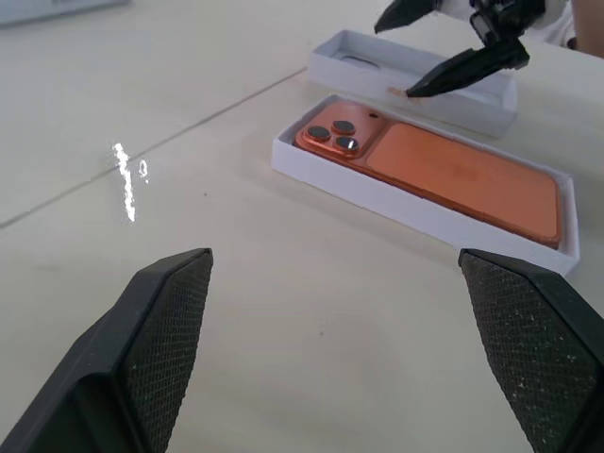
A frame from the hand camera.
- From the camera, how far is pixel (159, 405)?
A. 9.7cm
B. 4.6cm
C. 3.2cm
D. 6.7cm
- D.
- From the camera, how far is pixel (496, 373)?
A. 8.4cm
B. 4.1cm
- A.
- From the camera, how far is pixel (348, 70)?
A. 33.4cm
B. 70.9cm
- A.
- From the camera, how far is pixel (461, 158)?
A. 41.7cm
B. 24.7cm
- B.
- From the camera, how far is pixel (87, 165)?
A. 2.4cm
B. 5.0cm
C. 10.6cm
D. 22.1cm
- D.
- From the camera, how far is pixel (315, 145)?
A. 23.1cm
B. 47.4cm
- A.
